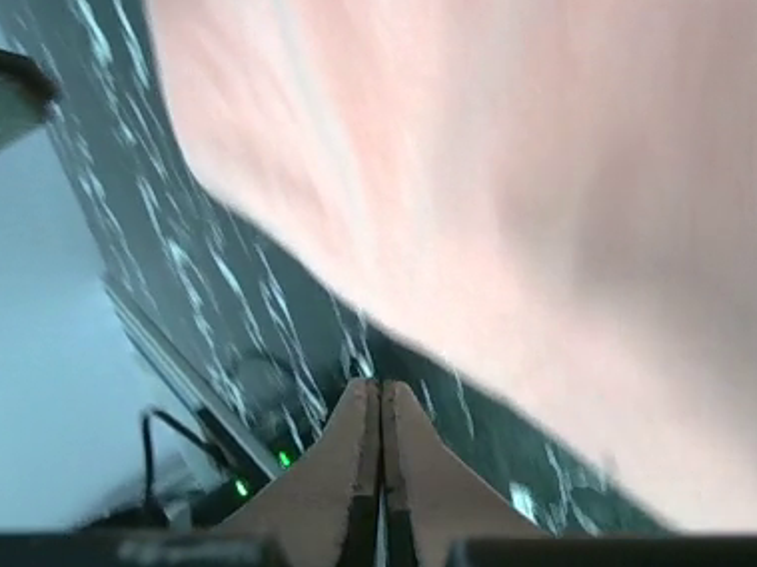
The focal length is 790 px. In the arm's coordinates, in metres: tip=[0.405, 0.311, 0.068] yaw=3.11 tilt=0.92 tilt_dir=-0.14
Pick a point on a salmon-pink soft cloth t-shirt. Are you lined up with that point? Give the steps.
Salmon-pink soft cloth t-shirt: pixel (602, 92)
Going straight down, the gripper lands at: (551, 287)
Gap right in the picture: about -0.001 m
Gap up in the picture: about 0.046 m
Picture right, in the arm's axes = (cos(yaw), sin(yaw)) = (cos(3.11), sin(3.11)) = (-1.000, 0.032)
Picture up, in the arm's axes = (-sin(yaw), cos(yaw)) = (-0.032, -1.000)
Move = gap right * picture right + gap up * picture up = -0.001 * (-1.000, 0.032) + 0.046 * (-0.032, -1.000) = (0.000, -0.046) m
Goal = tip + move = (0.405, 0.311) + (0.000, -0.046) = (0.405, 0.265) m
Distance to move = sqrt(0.000^2 + (-0.046)^2) = 0.046 m
Lined up (within 0.02 m)? 0.046 >= 0.02, so no
